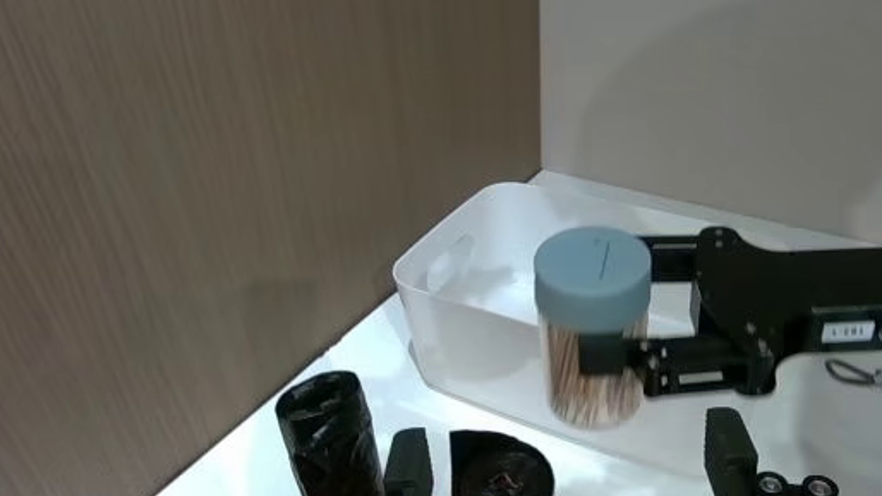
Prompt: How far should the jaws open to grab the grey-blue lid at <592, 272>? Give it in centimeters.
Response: 4.6 centimeters.

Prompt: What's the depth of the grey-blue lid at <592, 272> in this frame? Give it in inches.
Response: 11.1 inches.

